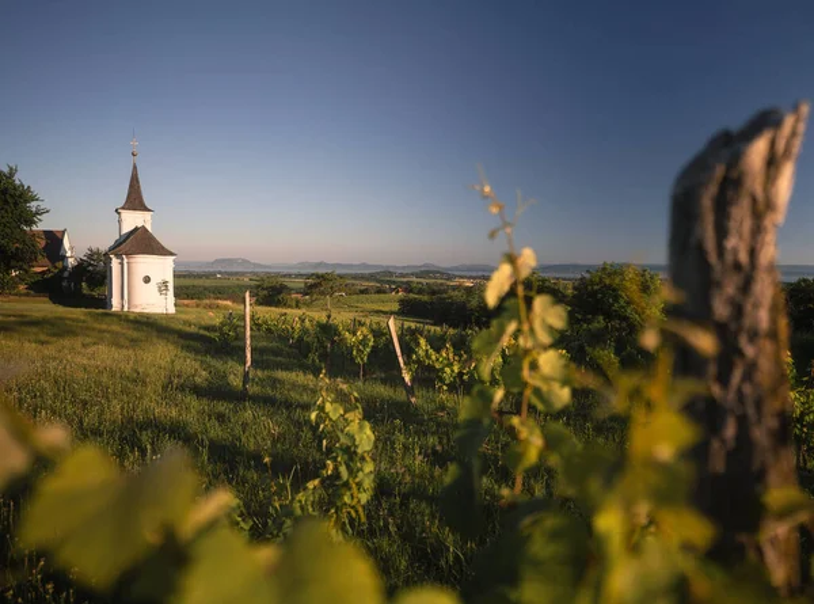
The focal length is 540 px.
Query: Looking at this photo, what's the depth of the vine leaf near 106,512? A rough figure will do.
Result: 39 cm.
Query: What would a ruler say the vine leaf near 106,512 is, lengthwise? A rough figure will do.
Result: 13 cm.
